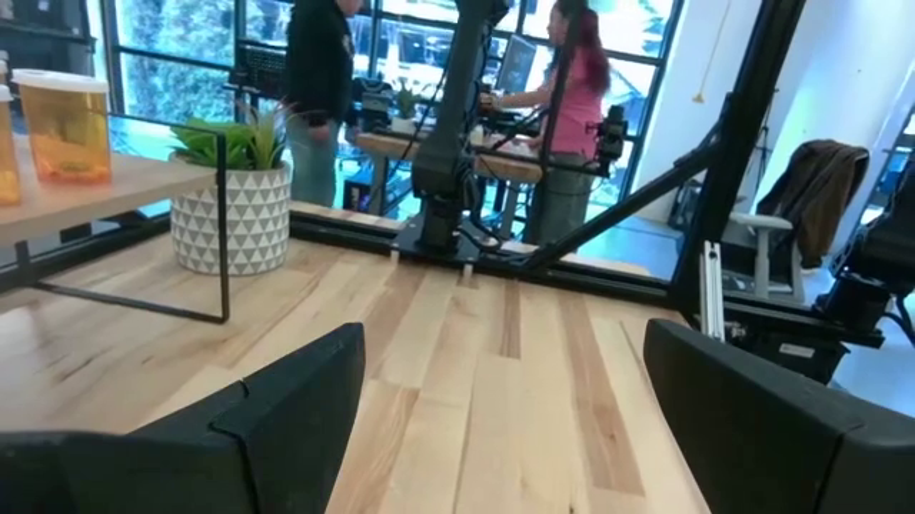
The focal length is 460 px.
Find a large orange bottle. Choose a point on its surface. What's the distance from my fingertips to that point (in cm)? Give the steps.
Where the fingertips would meet: pixel (505, 342), depth ≈ 11.0 cm
Large orange bottle: pixel (65, 129), depth ≈ 28.5 cm
Forward = object depth - fingertip depth = 28.5 - 11.0 = 17.5 cm
Right of the fingertips ≈ -25.7 cm
Down from the fingertips ≈ -10.1 cm
Straight-line distance = √(forward² + right² + down²) = √(17.5² + (-25.7)² + (-10.1)²) = 32.7 cm
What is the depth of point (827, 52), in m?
3.288
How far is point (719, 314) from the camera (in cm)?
59.0
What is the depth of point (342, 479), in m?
0.297
